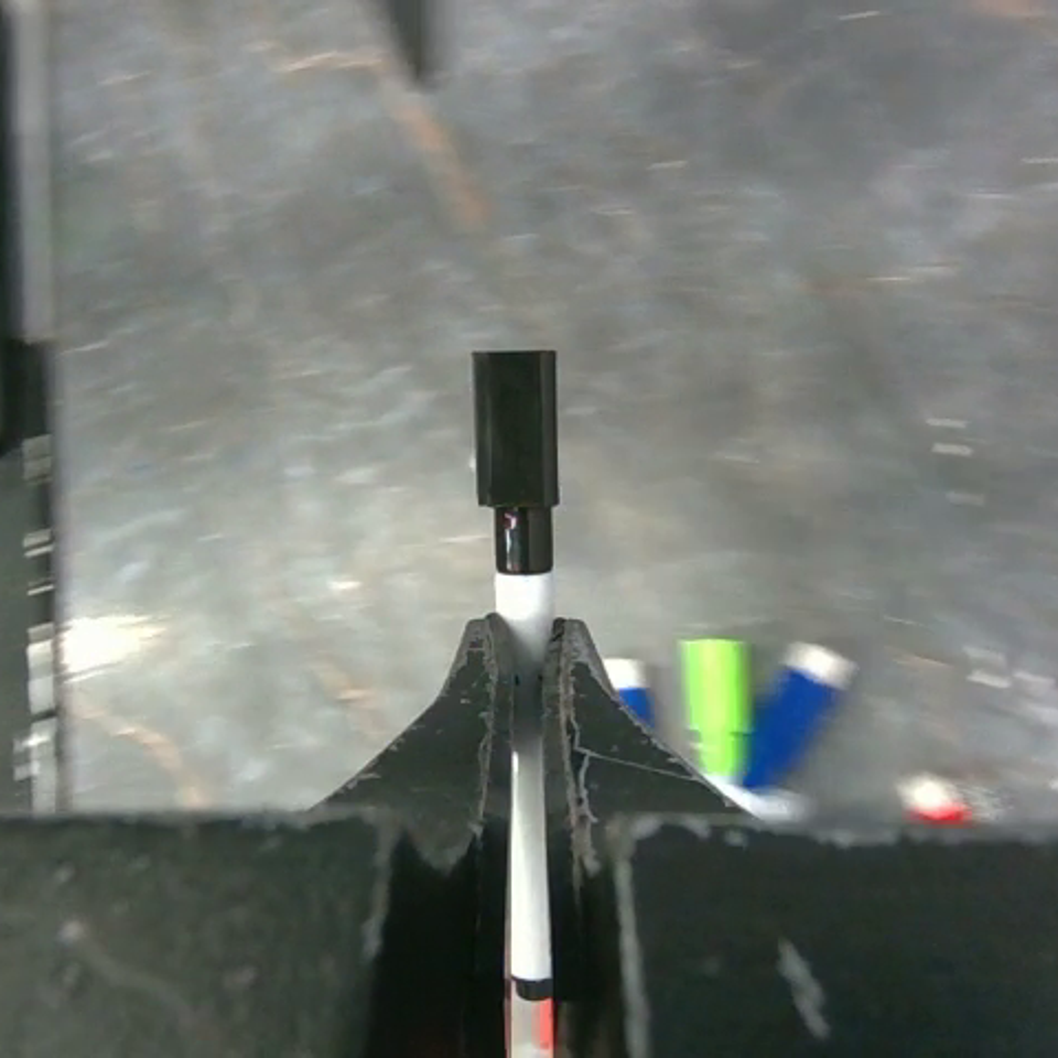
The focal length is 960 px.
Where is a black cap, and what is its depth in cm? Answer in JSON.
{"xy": [512, 375], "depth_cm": 13.8}
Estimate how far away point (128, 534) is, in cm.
32.5
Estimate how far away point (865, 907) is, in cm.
3.2
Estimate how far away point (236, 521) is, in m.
0.314
